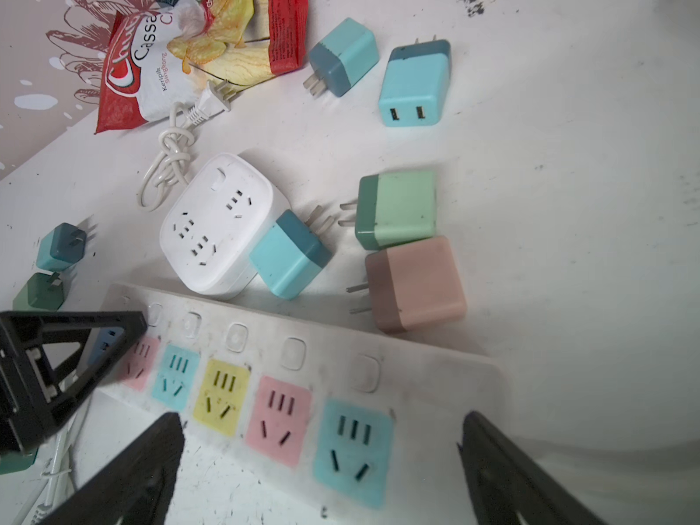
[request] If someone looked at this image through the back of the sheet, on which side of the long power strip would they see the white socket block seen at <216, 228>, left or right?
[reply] right
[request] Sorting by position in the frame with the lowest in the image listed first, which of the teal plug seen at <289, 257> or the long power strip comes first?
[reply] the long power strip
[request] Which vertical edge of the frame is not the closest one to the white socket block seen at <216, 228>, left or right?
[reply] right
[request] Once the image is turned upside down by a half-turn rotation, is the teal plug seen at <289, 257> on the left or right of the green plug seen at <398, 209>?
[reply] right
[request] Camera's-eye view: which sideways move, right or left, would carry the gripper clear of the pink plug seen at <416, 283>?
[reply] left
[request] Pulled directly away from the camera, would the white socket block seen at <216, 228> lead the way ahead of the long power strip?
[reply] yes
